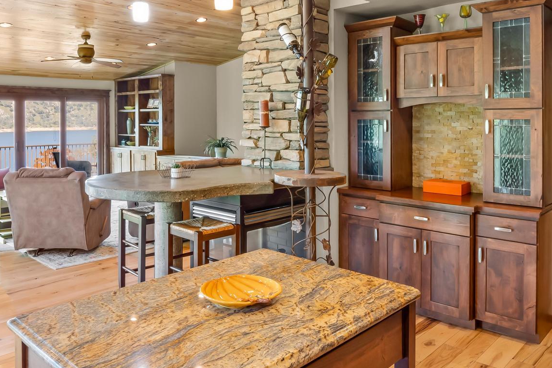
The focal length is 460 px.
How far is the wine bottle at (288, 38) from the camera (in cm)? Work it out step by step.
Endpoints: (279, 25), (301, 58)
True size ≈ 27.2 cm
Apparent size = sqrt((301 - 279)^2 + (58 - 25)^2) = 40 px
Depth = focal length * true size / apparent size = 460 * 27.2 / 40 = 312.8 cm
